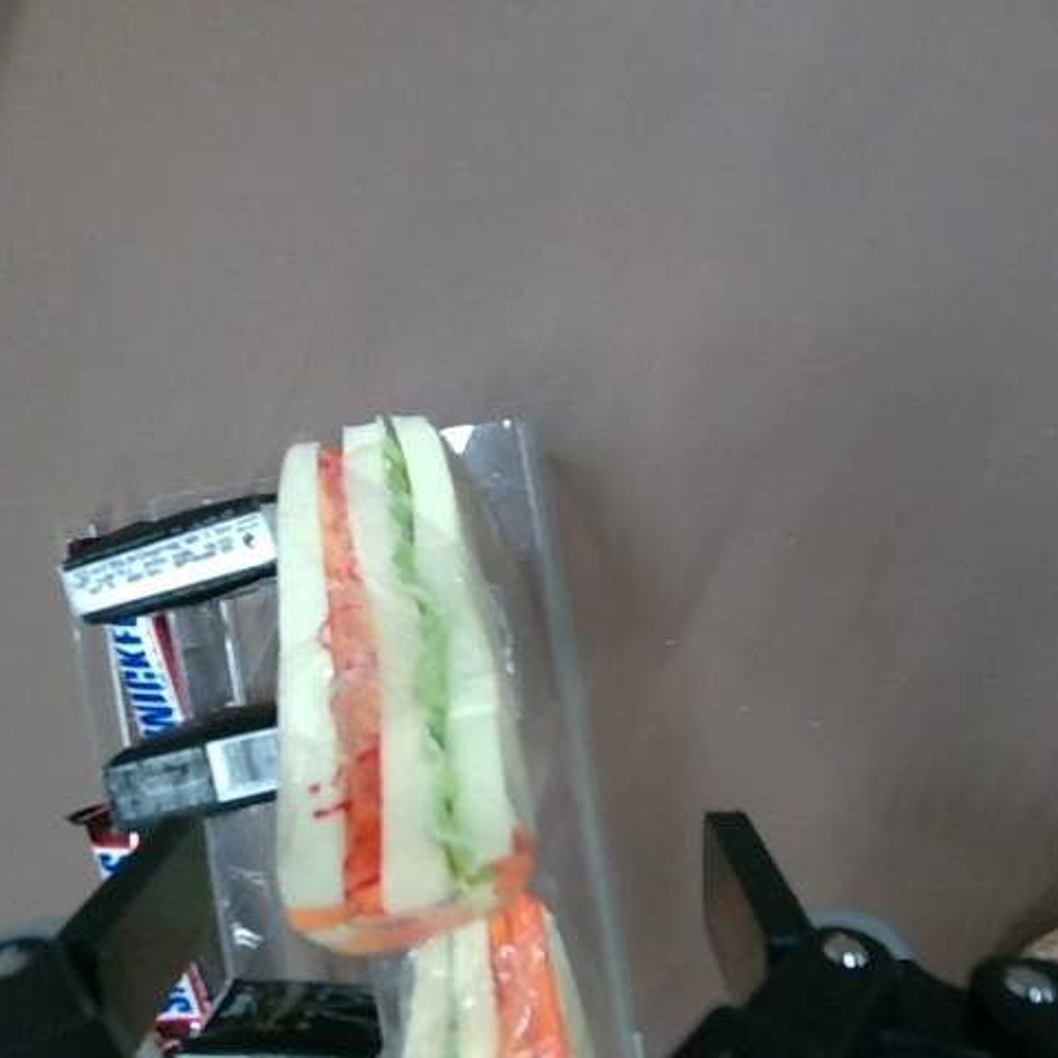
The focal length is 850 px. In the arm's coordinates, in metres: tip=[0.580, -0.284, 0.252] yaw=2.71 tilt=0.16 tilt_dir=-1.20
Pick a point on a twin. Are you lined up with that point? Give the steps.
Twin: pixel (512, 997)
Where the gripper would land: (479, 792)
Gap right in the image ≈ -0.004 m
Gap up in the image ≈ -0.083 m
Image right, in the arm's axes = (cos(yaw), sin(yaw)) = (cos(2.71), sin(2.71)) = (-0.908, 0.418)
Image up, in the arm's axes = (-sin(yaw), cos(yaw)) = (-0.418, -0.908)
Move = gap right · image right + gap up · image up = -0.004 · (-0.908, 0.418) + (-0.083) · (-0.418, -0.908) = (0.038, 0.074) m
New position = tip + move = (0.580, -0.284) + (0.038, 0.074) = (0.618, -0.210) m
Distance to move = √(0.038² + 0.074²) = 0.083 m
Lined up (within 0.02 m)? 0.083 ≥ 0.02, so no
